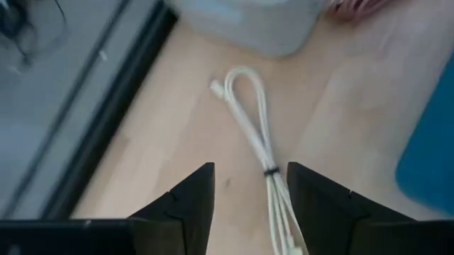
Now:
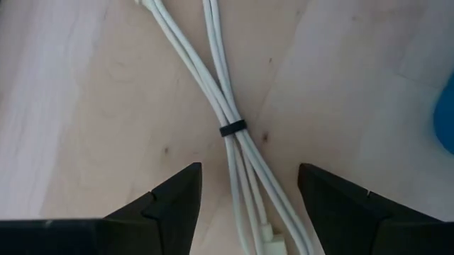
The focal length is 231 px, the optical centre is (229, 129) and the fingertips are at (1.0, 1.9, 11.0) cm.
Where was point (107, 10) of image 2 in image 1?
[200, 97]
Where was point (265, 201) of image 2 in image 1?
[289, 220]
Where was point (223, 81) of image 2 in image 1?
[265, 138]
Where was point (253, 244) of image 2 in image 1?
[282, 252]
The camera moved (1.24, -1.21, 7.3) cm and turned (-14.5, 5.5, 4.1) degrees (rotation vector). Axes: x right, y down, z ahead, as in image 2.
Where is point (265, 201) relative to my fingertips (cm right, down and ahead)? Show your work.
In image 1: (289, 220)
Lens distortion: small
With the camera's turn undone = (289, 220) rotated by (14.5, -5.5, -4.1) degrees = (267, 153)
Parallax in y = 153 − 201 = -48 px
Pixels from centre = 153 − 129 = 24 px
Depth = (focal length × move down − pixels from centre × move ahead) / parallax = (231 × (-1.21) − 24 × 7.3) / (-48) = (-279.51 − 175.2) / (-48) = -454.71 / (-48) = 9.5 cm
Right of the camera = (x − centre x) × depth / focal length = (265 − 229) × 9.5 / 231 = 1.5 cm
Down from the camera = (y − centre y) × depth / focal length = (201 − 129) × 9.5 / 231 = 3.0 cm
From the fingertips = (right, down, depth) − fingertips = (1.5, 3.0, 9.5) − (1.0, 1.9, 11.0) = (0.5, 1.1, -1.5) cm
Between the fingers? yes
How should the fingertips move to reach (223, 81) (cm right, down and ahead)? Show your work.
In image 1: (265, 138)
Lens distortion: small, but the parallax is too slight for a reliable depth
Depth ≈ 9.3 cm
Right of the camera = (x − centre x) × depth / focal length = (223 − 229) × 9.3 / 231 = -0.2 cm
Down from the camera = (y − centre y) × depth / focal length = (81 − 129) × 9.3 / 231 = -1.9 cm
From the fingertips = (right, down, depth) − fingertips = (-0.2, -1.9, 9.3) − (1.0, 1.9, 11.0) = (-1.2, -3.8, -1.7) cm
Between the fingers? no
